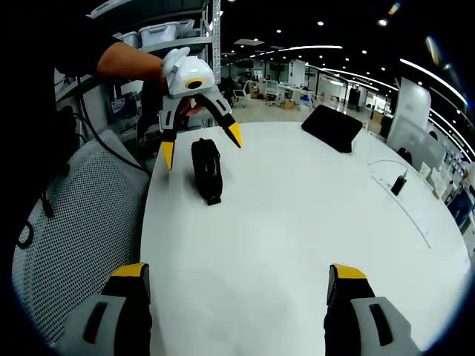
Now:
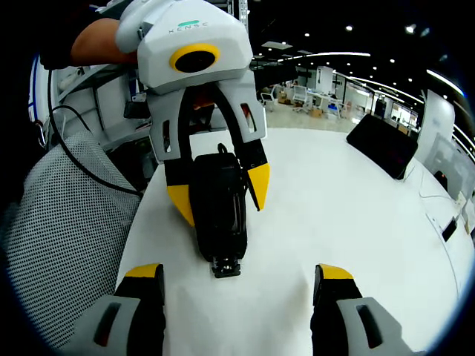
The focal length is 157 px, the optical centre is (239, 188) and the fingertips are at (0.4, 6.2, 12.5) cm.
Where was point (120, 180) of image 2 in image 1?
[135, 162]
